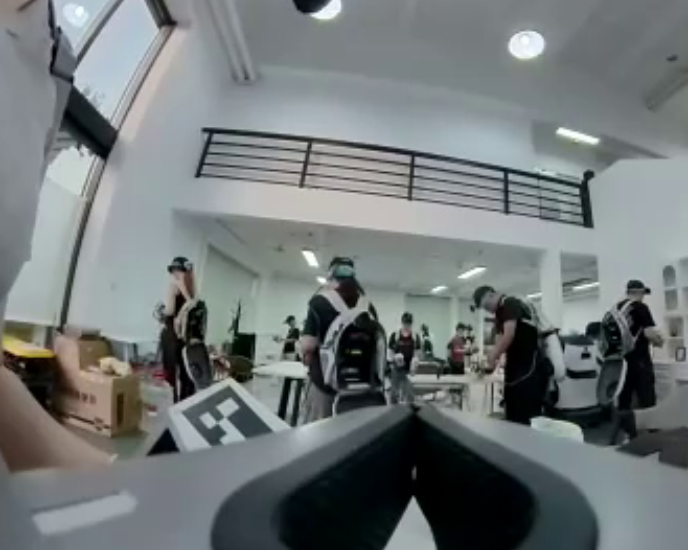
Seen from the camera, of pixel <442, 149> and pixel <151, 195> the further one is pixel <442, 149>.
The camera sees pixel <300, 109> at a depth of 4.6 m.
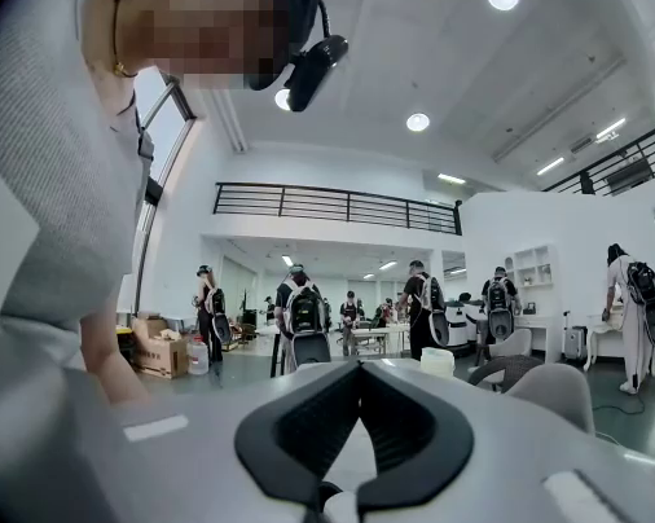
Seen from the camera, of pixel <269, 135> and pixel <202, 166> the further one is pixel <269, 135>.
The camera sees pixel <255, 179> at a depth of 4.5 m.
